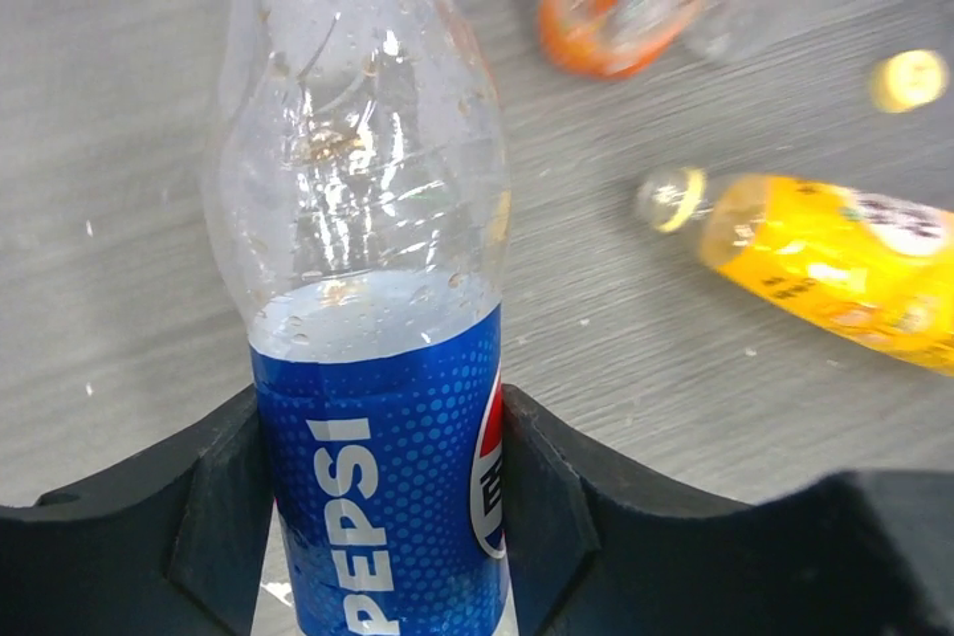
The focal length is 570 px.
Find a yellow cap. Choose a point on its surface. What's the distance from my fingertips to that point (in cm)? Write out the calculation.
Where the fingertips would meet: at (382, 390), depth ≈ 14.9 cm
Yellow cap: at (912, 76), depth ≈ 30.4 cm
Ahead = object depth − fingertip depth = 30.4 − 14.9 = 15.5 cm
Right of the fingertips ≈ 28.1 cm
Down from the fingertips ≈ -14.9 cm
Distance = √(ahead² + right² + down²) = √(15.5² + 28.1² + (-14.9)²) = 35.4 cm
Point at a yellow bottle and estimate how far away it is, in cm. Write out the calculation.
Location: (842, 252)
Edges: (788, 309), (830, 186)
Size in the image = √((830 − 788)² + (309 − 186)²) = 130 px
Actual size ≈ 5.8 cm
Distance = focal length × actual size / size in the image = 570 × 5.8 / 130 = 25.4 cm
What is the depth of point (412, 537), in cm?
10.8
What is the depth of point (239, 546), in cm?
10.2
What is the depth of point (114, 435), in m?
0.259
